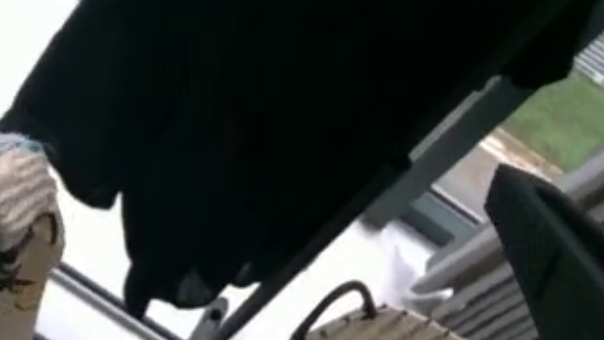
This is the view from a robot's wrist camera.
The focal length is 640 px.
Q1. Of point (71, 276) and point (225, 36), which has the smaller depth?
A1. point (225, 36)

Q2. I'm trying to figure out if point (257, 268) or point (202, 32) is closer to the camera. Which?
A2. point (202, 32)

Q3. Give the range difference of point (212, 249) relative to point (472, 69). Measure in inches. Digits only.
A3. 7.2

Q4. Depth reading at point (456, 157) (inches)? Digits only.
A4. 56.1

